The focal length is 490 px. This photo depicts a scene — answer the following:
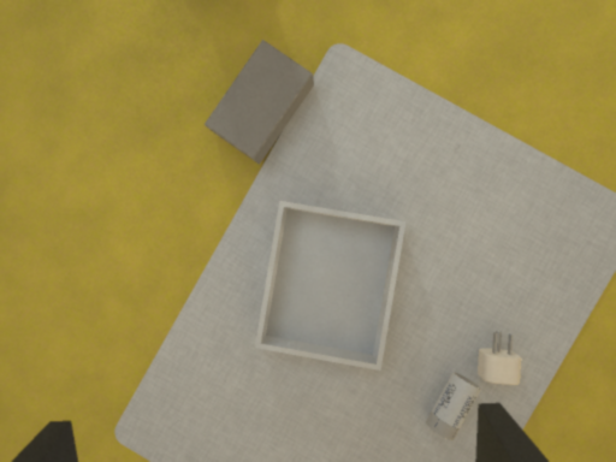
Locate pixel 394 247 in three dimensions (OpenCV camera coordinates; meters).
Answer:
(0.073, 0.014, 0.417)

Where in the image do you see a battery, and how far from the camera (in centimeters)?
[452, 406], 41.1 centimeters

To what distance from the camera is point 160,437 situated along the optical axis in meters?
0.447

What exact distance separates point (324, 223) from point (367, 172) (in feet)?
0.195

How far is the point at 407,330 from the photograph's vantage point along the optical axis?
438 millimetres

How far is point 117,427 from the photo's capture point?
449 millimetres

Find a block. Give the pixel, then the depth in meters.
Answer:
(260, 101), 0.409 meters

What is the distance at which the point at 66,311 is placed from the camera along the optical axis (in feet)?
1.491

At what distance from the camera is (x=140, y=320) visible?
0.451 metres

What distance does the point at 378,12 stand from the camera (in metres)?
0.442

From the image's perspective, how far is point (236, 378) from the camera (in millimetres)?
444

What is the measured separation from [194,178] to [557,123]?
0.328m

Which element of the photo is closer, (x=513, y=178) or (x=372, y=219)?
(x=372, y=219)

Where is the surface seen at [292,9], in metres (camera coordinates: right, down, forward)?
(-0.014, -0.201, 0.445)

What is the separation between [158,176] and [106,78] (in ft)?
0.336

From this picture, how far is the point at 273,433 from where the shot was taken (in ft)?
1.453

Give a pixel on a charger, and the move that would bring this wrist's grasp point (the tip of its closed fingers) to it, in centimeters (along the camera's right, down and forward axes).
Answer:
(499, 362), offset (16.5, 5.3, 28.1)

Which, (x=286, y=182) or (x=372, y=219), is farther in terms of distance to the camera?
(x=286, y=182)

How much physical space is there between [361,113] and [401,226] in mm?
112

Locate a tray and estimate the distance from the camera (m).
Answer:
[330, 285], 0.438 m

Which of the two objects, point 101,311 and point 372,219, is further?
point 101,311
